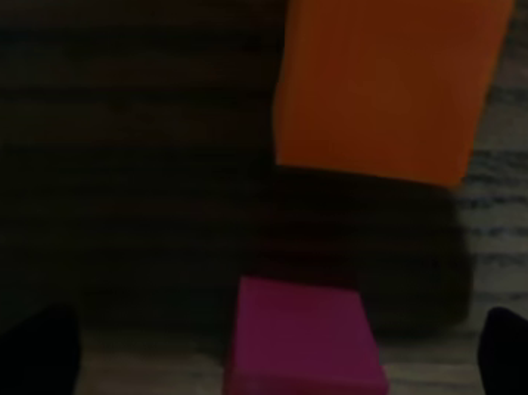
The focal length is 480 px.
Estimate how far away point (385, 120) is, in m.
0.062
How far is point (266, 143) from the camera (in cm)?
9.2
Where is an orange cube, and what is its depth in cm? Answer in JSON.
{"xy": [394, 36], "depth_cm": 5.9}
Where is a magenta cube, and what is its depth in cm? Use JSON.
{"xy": [306, 378], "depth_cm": 7.8}
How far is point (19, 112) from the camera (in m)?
0.088
